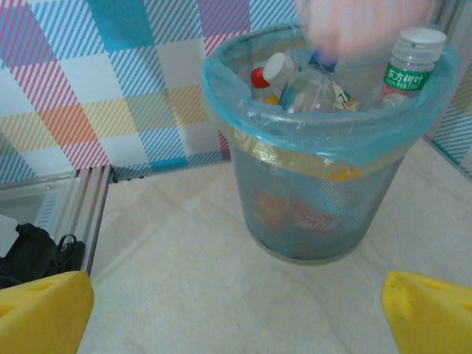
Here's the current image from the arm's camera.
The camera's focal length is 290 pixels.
With the gripper as reference, the bin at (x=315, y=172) sits to the right.
Along the tool axis, the bin sits beyond the tool tip by 18.3 cm.
